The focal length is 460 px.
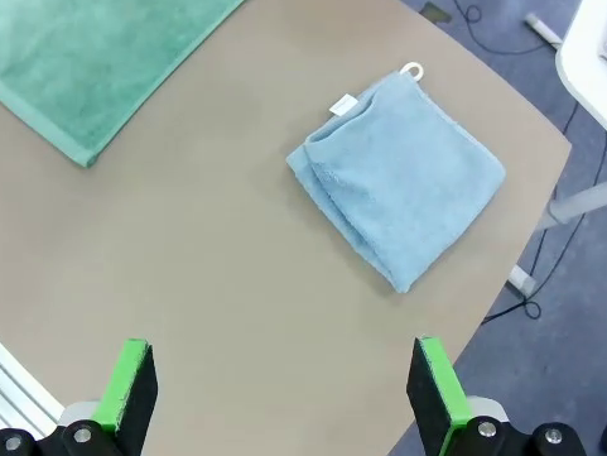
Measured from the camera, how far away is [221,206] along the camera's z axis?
0.448 meters

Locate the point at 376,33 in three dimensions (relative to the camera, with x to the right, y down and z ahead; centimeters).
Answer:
(9.1, -23.3, 51.2)

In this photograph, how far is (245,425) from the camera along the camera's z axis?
1.348 feet

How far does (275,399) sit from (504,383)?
3.833 feet

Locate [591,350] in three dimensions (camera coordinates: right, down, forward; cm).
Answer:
(104.1, 43.1, 137.5)

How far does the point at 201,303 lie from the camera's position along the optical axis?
428 mm

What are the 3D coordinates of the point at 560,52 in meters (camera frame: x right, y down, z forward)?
(0.380, -0.253, 0.560)

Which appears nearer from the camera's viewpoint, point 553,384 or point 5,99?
point 5,99

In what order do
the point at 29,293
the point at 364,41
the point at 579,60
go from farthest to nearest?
the point at 579,60
the point at 364,41
the point at 29,293

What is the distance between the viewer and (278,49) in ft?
1.609

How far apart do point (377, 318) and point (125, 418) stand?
372mm

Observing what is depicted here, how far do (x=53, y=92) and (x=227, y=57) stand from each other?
0.668 ft

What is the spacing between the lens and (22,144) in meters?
0.432

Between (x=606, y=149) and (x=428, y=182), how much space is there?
1614 mm

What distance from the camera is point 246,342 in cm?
42.6

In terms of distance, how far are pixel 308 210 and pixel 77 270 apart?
242 millimetres

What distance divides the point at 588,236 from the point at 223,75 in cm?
151.4

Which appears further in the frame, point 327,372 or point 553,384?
point 553,384

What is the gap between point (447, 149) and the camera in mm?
466

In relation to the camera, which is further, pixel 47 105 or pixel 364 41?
pixel 364 41

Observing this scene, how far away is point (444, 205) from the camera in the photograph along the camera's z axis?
449 millimetres

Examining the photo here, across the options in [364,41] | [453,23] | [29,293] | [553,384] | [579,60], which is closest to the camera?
[29,293]

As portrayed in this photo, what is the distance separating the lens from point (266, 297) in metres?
0.437
